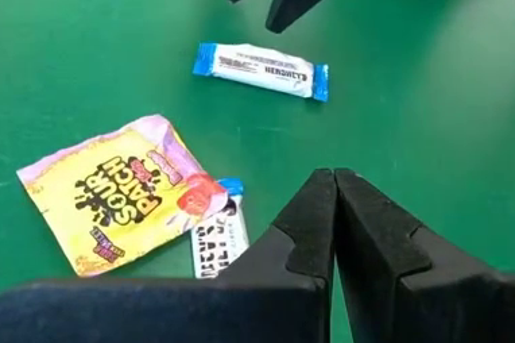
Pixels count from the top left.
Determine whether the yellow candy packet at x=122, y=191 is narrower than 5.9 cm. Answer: No
